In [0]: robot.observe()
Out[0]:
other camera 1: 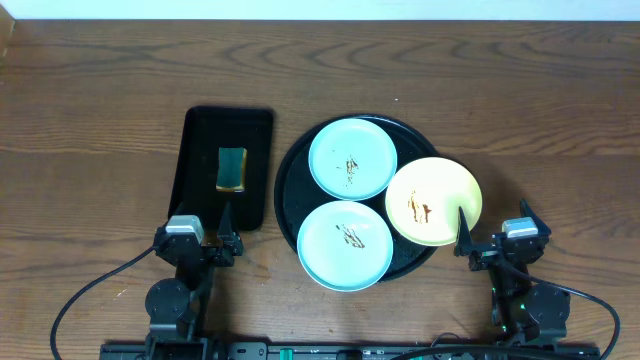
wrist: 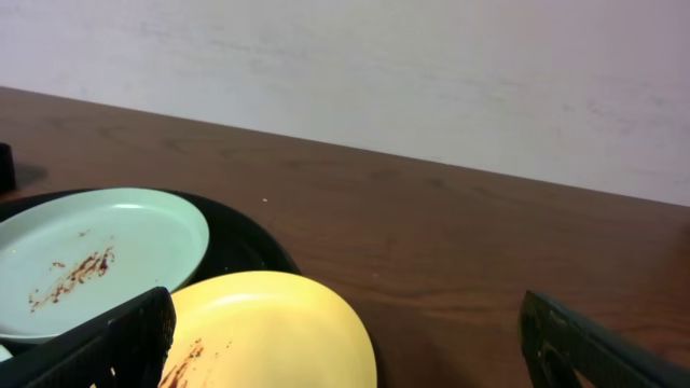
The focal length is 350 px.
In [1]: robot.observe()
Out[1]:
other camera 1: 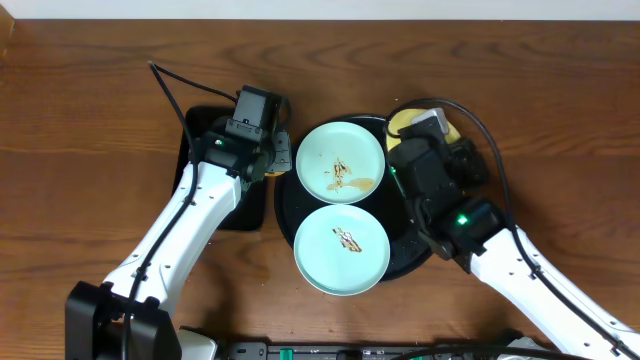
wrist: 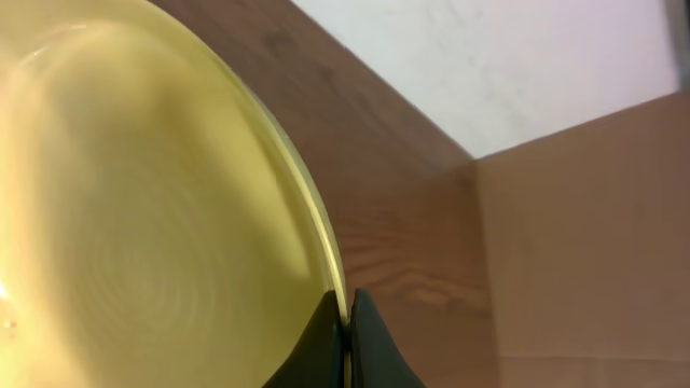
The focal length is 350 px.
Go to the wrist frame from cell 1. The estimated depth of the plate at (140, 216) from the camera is 13.0 cm.
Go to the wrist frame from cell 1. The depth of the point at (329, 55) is 51.0 cm.
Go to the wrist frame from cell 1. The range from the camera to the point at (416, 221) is 56.0 cm.
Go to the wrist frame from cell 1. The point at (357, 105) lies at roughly 52.7 cm from the camera.
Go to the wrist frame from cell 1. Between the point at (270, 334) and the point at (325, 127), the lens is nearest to the point at (270, 334).
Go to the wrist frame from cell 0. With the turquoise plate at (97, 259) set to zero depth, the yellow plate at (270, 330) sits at -5.0 cm.
